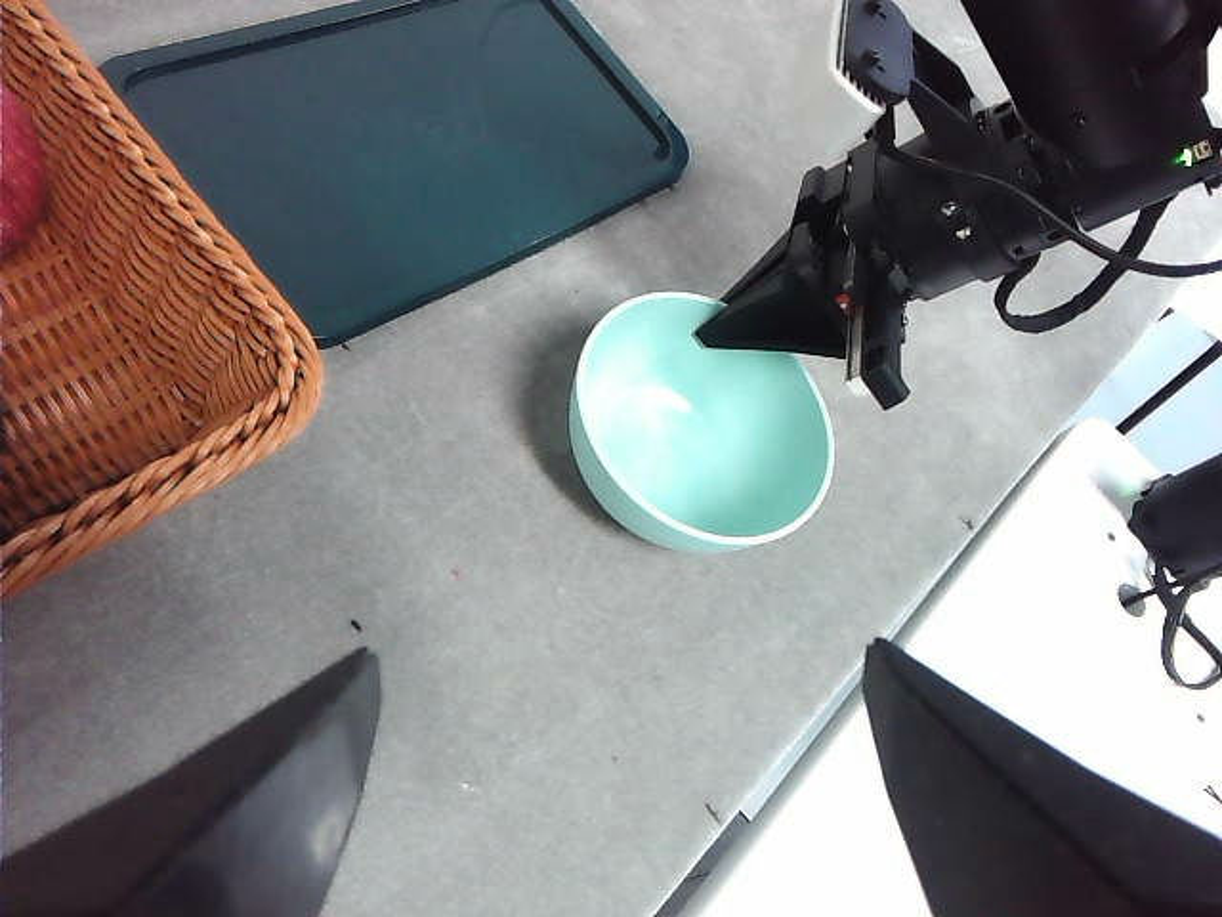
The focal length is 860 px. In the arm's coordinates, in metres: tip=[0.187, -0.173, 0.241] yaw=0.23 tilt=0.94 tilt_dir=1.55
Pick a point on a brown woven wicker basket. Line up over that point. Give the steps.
Brown woven wicker basket: pixel (159, 371)
Going straight down, the gripper lands at: (425, 854)
Offset right in the image ≈ -0.122 m
Offset up in the image ≈ 0.161 m
Image right, in the arm's axes = (cos(yaw), sin(yaw)) = (cos(0.23), sin(0.23)) = (0.974, 0.228)
Image up, in the arm's axes = (-sin(yaw), cos(yaw)) = (-0.228, 0.974)
Move = offset right * image right + offset up * image up = -0.122 * (0.974, 0.228) + 0.161 * (-0.228, 0.974) = (-0.156, 0.129) m
Goal = tip + move = (0.187, -0.173) + (-0.156, 0.129) = (0.031, -0.044) m
Distance to move = sqrt((-0.156)^2 + 0.129^2) = 0.202 m
Lined up before the move (within 0.02 m)? 0.202 >= 0.02, so no
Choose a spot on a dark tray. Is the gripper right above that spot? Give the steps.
Dark tray: pixel (392, 151)
Going straight down, the gripper lands at: (425, 854)
Offset right in the image ≈ -0.054 m
Offset up in the image ≈ 0.308 m
Image right, in the arm's axes = (cos(yaw), sin(yaw)) = (cos(0.23), sin(0.23)) = (0.974, 0.228)
Image up, in the arm's axes = (-sin(yaw), cos(yaw)) = (-0.228, 0.974)
Move = offset right * image right + offset up * image up = -0.054 * (0.974, 0.228) + 0.308 * (-0.228, 0.974) = (-0.123, 0.288) m
Goal = tip + move = (0.187, -0.173) + (-0.123, 0.288) = (0.064, 0.115) m
Distance to move = sqrt((-0.123)^2 + 0.288^2) = 0.313 m
Lined up (within 0.02 m)? 0.313 >= 0.02, so no
